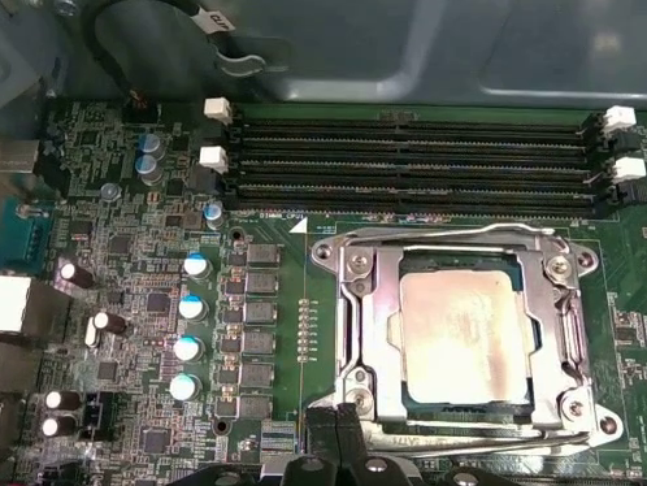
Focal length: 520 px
- How far off is pixel (421, 78) from the cpu cover seen at (365, 317)? Reply in plain English.
- Approximately 0.092 m.
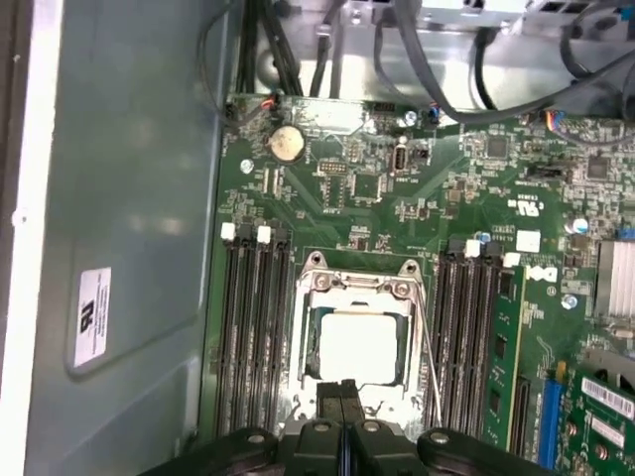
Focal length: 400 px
- How far off is the cpu cover seen at (356, 288) from pixel (318, 372)? Reply in plain English.
- Approximately 0.053 m.
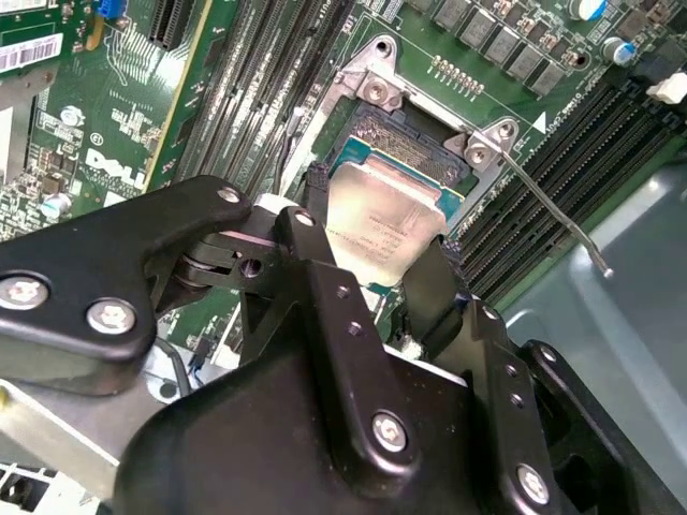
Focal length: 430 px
- How far off is the cpu seen at (381, 225) from pixel (455, 161)? Reply in plain English.
- Approximately 0.045 m.
